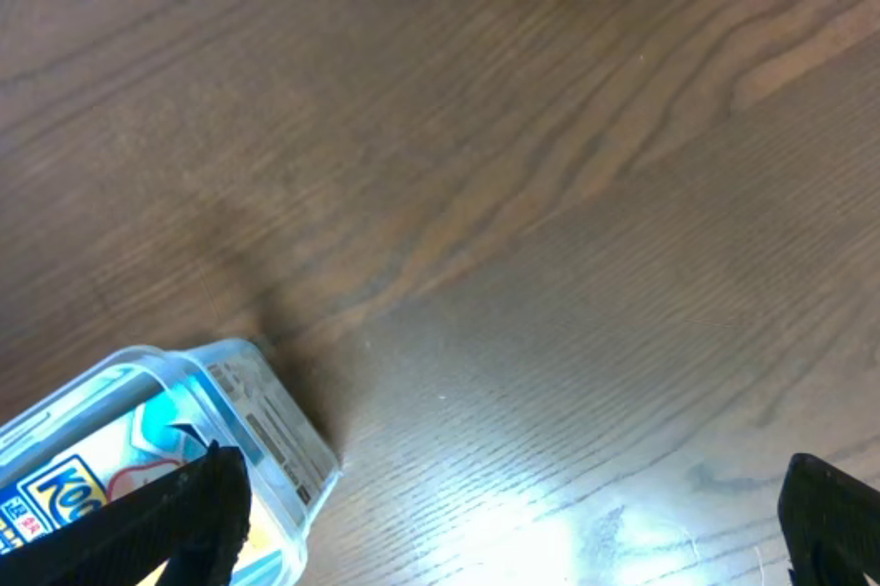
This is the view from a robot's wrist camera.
The forward distance from the fingertips along the approach axis to the container located at (136, 417) is 0.175 metres.
In the photo, the container located at (136, 417) is found to the left of the gripper.
